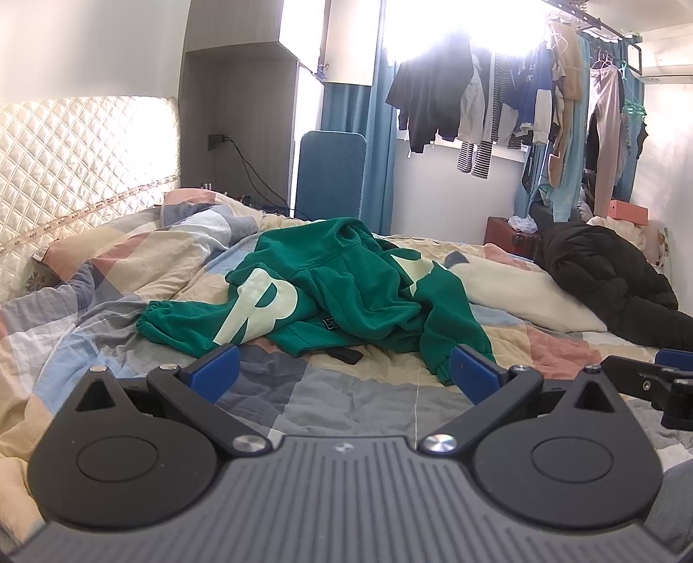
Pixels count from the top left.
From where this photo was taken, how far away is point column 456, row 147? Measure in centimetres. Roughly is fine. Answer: From the viewpoint of this photo, point column 456, row 147 is 256 cm away.
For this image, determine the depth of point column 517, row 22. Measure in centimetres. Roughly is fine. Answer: The camera is separated from point column 517, row 22 by 147 cm.
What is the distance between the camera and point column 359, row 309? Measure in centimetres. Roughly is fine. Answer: The estimated depth of point column 359, row 309 from the camera is 64 cm.
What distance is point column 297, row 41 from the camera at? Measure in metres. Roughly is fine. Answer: The distance between the lens and point column 297, row 41 is 1.40 m.
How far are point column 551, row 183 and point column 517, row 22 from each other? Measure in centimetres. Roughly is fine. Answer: Point column 551, row 183 and point column 517, row 22 are 116 cm apart.
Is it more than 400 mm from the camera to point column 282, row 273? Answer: Yes.
